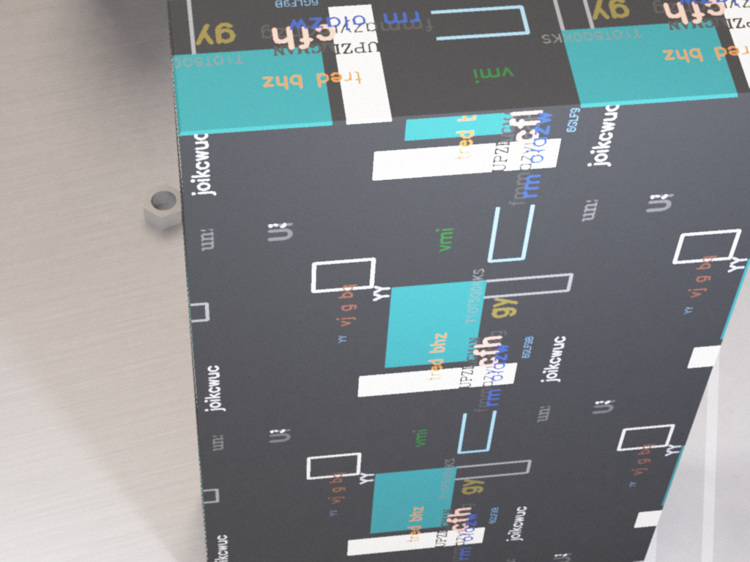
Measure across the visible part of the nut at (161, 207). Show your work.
Real span ≈ 2.3 cm
Edge pixels: (160, 185), (163, 228)
Span in the image = √((163 - 160)² + (228 - 185)²) = 43 px
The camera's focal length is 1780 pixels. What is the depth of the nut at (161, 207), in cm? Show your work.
Depth = focal length × real span / span in the image = 1780 × 2.3 / 43 = 95.2 cm
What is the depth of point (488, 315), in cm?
62.9
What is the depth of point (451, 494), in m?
0.731
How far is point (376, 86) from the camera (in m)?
0.545
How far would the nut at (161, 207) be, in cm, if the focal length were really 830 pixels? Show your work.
Depth = focal length × real span / span in the image = 830 × 2.3 / 43 = 44.4 cm
